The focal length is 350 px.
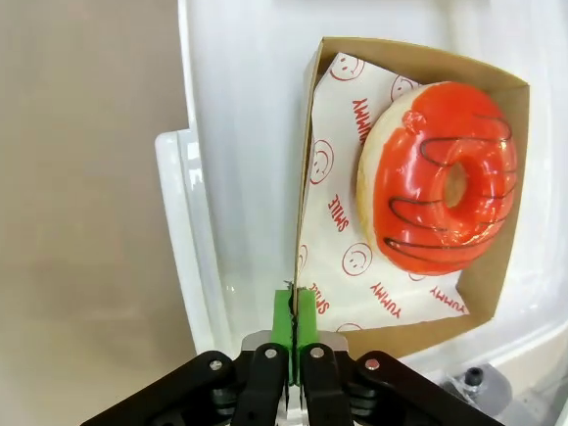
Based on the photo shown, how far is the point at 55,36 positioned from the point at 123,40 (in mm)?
42

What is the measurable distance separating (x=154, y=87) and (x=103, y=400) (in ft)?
0.655

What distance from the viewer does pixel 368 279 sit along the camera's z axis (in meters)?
0.179

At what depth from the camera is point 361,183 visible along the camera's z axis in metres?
0.150

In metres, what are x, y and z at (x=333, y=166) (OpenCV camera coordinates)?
(0.022, -0.021, 0.157)

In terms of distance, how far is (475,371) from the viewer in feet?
0.618

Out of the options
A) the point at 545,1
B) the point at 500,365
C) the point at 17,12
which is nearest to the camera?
the point at 17,12

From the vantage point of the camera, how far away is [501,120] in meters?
0.141

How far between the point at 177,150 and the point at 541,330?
0.293 m

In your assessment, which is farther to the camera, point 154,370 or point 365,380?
point 154,370

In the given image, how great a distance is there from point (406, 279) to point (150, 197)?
14.4 cm

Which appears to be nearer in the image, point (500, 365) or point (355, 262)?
point (355, 262)

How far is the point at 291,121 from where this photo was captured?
0.168m

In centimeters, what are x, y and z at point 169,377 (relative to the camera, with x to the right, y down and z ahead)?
(-3.3, 4.7, 9.1)

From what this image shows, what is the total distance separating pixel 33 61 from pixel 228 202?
0.135m

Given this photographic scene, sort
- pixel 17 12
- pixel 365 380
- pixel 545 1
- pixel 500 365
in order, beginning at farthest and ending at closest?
pixel 500 365 > pixel 545 1 > pixel 17 12 > pixel 365 380

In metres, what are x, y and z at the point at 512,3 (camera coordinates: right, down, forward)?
(0.154, -0.142, 0.173)

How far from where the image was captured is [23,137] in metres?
0.153

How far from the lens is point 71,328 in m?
0.180

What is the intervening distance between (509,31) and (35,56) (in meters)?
0.286

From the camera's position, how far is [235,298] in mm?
179

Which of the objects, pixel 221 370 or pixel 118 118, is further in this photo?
pixel 118 118

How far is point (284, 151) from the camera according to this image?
0.171 metres
